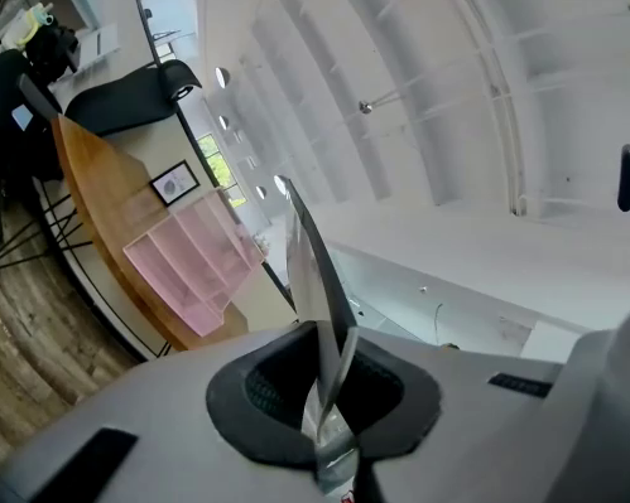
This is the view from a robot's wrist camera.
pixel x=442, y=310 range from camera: 275.6 centimeters
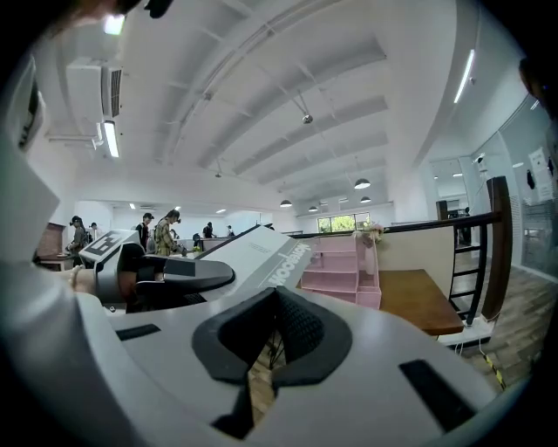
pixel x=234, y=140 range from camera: 302.8 centimeters
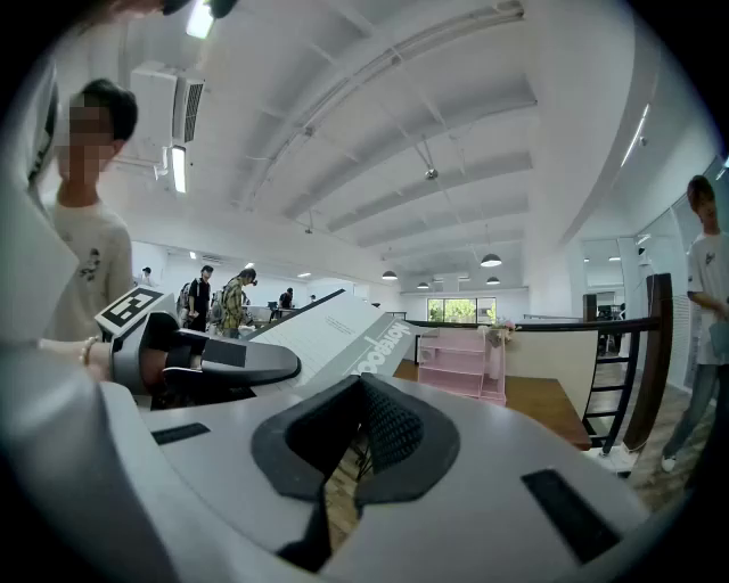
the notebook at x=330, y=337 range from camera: 17.8 centimeters
